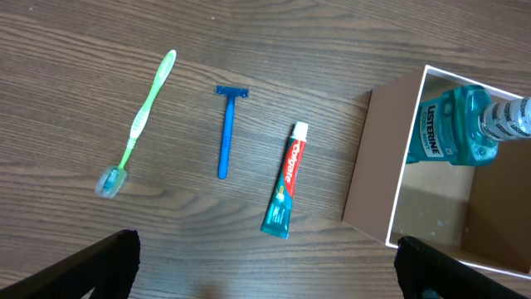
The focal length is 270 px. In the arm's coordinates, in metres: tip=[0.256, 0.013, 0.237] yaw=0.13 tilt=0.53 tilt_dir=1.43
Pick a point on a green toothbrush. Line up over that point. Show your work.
Green toothbrush: at (111, 181)
Where the gripper would land: (234, 186)
Error right in the picture: about -0.137 m
Error up in the picture: about 0.007 m
Picture right, in the arm's axes = (cos(yaw), sin(yaw)) = (cos(0.13), sin(0.13)) = (0.992, 0.130)
Picture up, in the arm's axes = (-sin(yaw), cos(yaw)) = (-0.130, 0.992)
Move = error right * picture right + error up * picture up = -0.137 * (0.992, 0.130) + 0.007 * (-0.130, 0.992) = (-0.137, -0.011) m
Goal = tip + move = (0.256, 0.013) + (-0.137, -0.011) = (0.119, 0.002) m
Distance to move = sqrt((-0.137)^2 + (-0.011)^2) = 0.137 m
Lined up to begin with (within 0.02 m)? 0.137 >= 0.02, so no
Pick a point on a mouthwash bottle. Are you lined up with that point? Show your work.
Mouthwash bottle: at (463, 123)
Where the gripper would land: (234, 186)
Error right in the picture: about 0.197 m
Error up in the picture: about 0.068 m
Picture right, in the arm's axes = (cos(yaw), sin(yaw)) = (cos(0.13), sin(0.13)) = (0.992, 0.130)
Picture up, in the arm's axes = (-sin(yaw), cos(yaw)) = (-0.130, 0.992)
Move = error right * picture right + error up * picture up = 0.197 * (0.992, 0.130) + 0.068 * (-0.130, 0.992) = (0.187, 0.093) m
Goal = tip + move = (0.256, 0.013) + (0.187, 0.093) = (0.443, 0.106) m
Distance to move = sqrt(0.187^2 + 0.093^2) = 0.209 m
Lined up (within 0.02 m)? 0.209 >= 0.02, so no
